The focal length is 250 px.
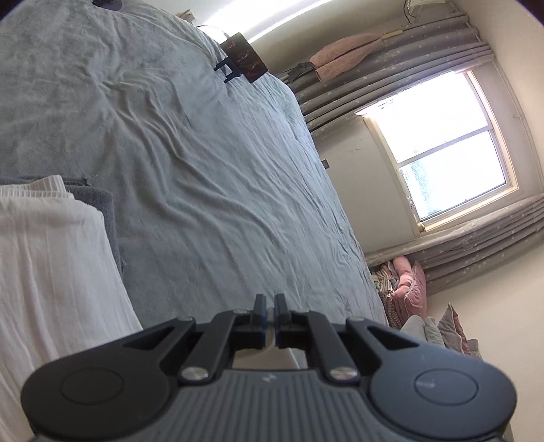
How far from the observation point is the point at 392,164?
6.933ft

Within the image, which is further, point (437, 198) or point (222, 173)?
point (437, 198)

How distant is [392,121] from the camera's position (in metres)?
2.03

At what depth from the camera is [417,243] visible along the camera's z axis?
2082 mm

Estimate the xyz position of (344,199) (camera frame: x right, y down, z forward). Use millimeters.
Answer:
(733, -384, 2356)

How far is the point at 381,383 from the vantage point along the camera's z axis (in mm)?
53

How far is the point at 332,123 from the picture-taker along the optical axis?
6.753 ft

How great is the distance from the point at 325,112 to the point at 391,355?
236.3 centimetres

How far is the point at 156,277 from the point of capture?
242 millimetres

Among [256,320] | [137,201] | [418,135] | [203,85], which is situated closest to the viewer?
[256,320]

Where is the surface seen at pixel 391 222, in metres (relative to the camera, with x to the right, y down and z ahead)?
(1.177, -0.161, 2.239)

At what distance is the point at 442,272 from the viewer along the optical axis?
81.95 inches

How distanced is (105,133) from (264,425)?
0.31m

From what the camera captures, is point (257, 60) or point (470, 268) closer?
point (257, 60)

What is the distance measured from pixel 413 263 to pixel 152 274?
2.38 meters

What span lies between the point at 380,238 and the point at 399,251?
24.6 centimetres

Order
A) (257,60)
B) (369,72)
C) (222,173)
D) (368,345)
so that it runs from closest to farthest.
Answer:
(368,345) < (222,173) < (257,60) < (369,72)

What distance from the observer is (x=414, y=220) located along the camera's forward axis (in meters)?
2.16

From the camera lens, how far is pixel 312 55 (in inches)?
66.99

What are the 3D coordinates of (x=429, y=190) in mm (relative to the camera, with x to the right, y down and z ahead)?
(1618, -486, 2151)

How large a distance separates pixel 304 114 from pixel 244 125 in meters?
1.79

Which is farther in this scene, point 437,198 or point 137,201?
point 437,198

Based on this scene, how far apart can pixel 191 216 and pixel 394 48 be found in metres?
2.51
